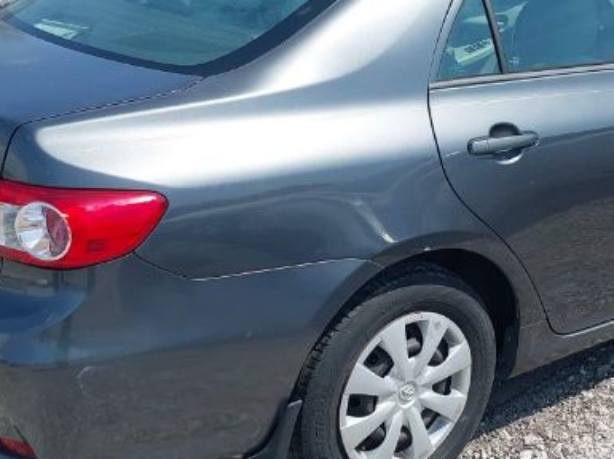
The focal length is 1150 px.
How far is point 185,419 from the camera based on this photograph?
9.49 feet

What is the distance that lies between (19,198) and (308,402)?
91 cm

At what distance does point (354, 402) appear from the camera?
125 inches

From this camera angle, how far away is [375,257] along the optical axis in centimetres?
299

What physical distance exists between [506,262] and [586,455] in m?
0.77

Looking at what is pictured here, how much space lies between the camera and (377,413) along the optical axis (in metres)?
3.19

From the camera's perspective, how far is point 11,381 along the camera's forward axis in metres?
2.73

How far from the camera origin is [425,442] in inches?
131

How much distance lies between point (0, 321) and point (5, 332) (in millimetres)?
36

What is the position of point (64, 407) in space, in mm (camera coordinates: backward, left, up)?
(-2740, 559, -413)

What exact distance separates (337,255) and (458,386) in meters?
0.69

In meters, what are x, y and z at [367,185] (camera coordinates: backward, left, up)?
(-2.98, -0.16, 0.11)

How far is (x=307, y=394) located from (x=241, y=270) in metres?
0.42

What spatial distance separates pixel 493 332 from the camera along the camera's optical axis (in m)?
3.41

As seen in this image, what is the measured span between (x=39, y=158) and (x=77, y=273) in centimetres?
28

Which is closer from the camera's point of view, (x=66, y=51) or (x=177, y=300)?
(x=177, y=300)

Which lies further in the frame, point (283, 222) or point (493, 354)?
point (493, 354)

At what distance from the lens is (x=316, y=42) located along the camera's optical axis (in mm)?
3069

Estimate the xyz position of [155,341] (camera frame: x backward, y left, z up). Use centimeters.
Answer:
(-276, 35, -26)

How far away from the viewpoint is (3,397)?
2.77m
